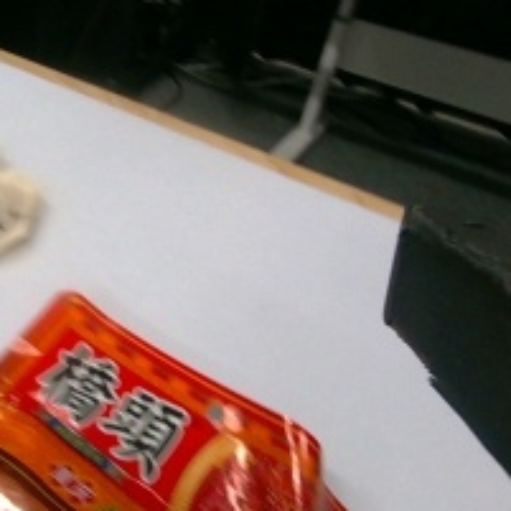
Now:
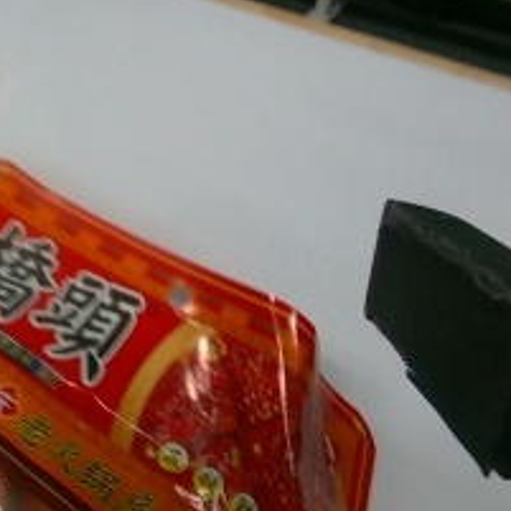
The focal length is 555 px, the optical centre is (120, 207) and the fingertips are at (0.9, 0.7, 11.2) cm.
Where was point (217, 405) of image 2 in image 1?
[247, 503]
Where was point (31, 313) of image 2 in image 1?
[99, 421]
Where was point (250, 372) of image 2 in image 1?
[272, 478]
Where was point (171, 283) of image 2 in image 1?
[209, 402]
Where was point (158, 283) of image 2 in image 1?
[199, 402]
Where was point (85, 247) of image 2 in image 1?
[140, 368]
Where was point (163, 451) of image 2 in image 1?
out of view
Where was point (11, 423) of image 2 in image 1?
[92, 510]
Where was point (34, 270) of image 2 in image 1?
[100, 385]
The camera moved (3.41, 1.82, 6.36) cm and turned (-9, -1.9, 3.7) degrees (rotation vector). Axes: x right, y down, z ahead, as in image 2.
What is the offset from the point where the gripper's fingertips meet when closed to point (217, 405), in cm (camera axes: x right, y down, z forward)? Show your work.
In image 1: (247, 503)
Lens distortion: small
Without the rotation = (247, 503) rotated by (9, 1.9, -3.7) degrees = (273, 392)
Shift in x = 273 − 217 = 56 px
Pixels from centre = 273 − 120 = 153 px
Depth = (focal length × move right − pixels from centre × move ahead) / shift = (555 × 3.41 − 153 × 6.36) / 56 = (1892.55 − 973.08) / 56 = 919.47 / 56 = 16.4 cm
Right of the camera = (x − centre x) × depth / focal length = (217 − 120) × 16.4 / 555 = 2.9 cm
Down from the camera = (y − centre y) × depth / focal length = (405 − 207) × 16.4 / 555 = 5.9 cm
Offset = (right, down, depth) − fingertips = (2.9, 5.9, 16.4) − (0.9, 0.7, 11.2) = (2.0, 5.2, 5.2) cm
If I closed now, would that point be between the fingertips? no
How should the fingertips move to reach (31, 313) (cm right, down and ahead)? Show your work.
In image 1: (99, 421)
Lens distortion: small
Without the rotation = (99, 421) rotated by (9, 1.9, -3.7) degrees = (128, 326)
Shift in x = 128 − 31 = 97 px
Pixels from centre = 128 − 120 = 8 px
Depth = (focal length × move right − pixels from centre × move ahead) / shift = (555 × 3.41 − 8 × 6.36) / 97 = (1892.55 − 50.88) / 97 = 1841.67 / 97 = 19.0 cm
Right of the camera = (x − centre x) × depth / focal length = (31 − 120) × 19.0 / 555 = -3.0 cm
Down from the camera = (y − centre y) × depth / focal length = (313 − 207) × 19.0 / 555 = 3.6 cm
Offset = (right, down, depth) − fingertips = (-3.0, 3.6, 19.0) − (0.9, 0.7, 11.2) = (-3.9, 2.9, 7.8) cm
If I closed now, would that point be between the fingertips? no
